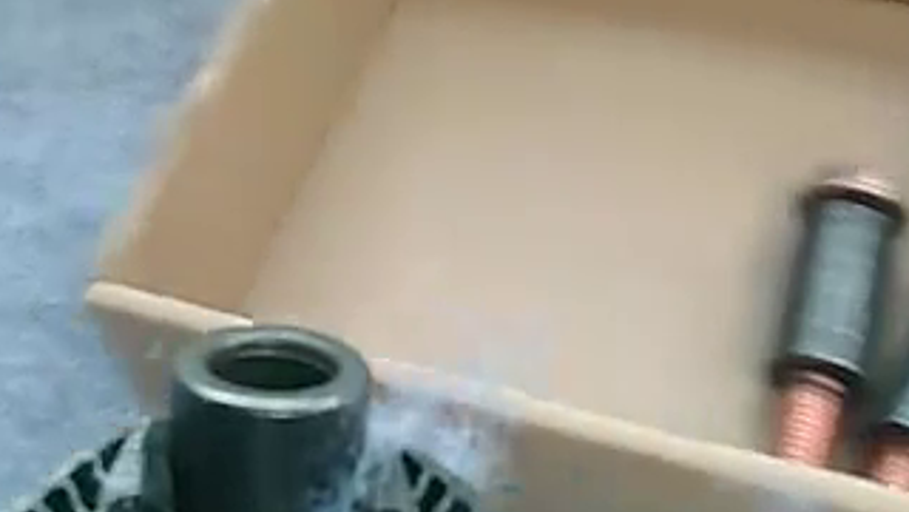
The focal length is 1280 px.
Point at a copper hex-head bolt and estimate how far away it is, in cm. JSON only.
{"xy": [839, 285], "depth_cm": 21.7}
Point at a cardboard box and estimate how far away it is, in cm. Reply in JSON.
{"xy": [504, 135], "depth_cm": 27.4}
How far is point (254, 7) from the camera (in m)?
0.244
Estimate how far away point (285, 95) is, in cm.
26.0
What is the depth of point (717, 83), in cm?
27.1
